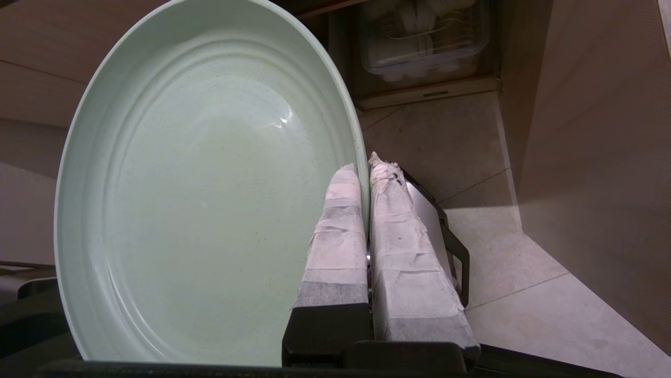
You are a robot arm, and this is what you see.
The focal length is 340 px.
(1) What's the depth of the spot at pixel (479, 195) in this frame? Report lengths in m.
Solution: 1.026 metres
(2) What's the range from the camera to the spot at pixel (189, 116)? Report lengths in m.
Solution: 0.196 metres
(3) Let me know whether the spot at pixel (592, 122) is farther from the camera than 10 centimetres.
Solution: yes
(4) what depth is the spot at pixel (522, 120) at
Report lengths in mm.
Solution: 648 millimetres
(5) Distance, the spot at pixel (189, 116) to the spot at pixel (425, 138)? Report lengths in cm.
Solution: 97.1 centimetres
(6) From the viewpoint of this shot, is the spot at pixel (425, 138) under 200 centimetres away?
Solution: yes
